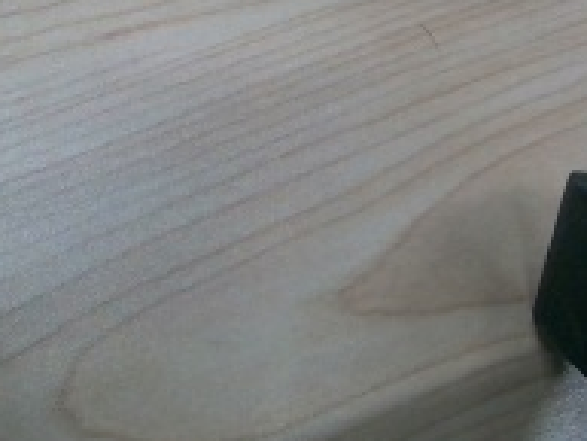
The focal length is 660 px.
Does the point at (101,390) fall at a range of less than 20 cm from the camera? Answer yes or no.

yes

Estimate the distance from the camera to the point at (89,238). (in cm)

approximately 9.7 cm

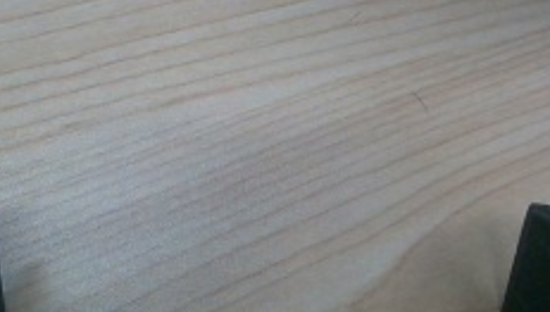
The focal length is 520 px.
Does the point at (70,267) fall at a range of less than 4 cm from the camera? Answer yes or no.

no

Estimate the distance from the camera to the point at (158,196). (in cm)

approximately 10.4 cm

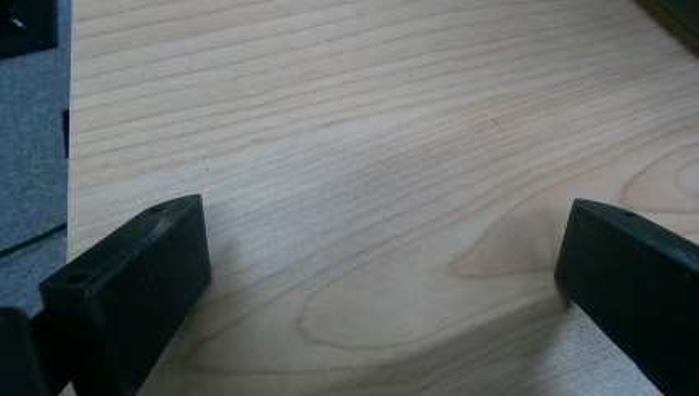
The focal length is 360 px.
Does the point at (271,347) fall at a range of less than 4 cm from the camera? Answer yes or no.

no

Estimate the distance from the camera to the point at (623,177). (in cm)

approximately 10.9 cm

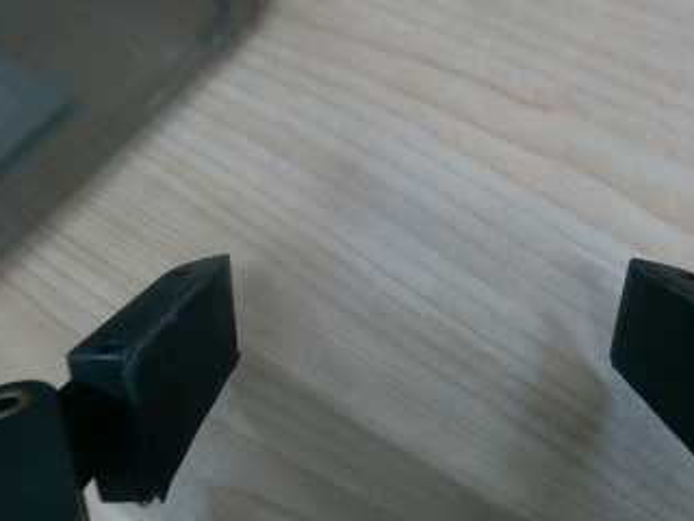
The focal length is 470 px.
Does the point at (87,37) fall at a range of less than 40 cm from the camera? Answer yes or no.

yes

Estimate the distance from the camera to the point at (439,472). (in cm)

approximately 9.5 cm

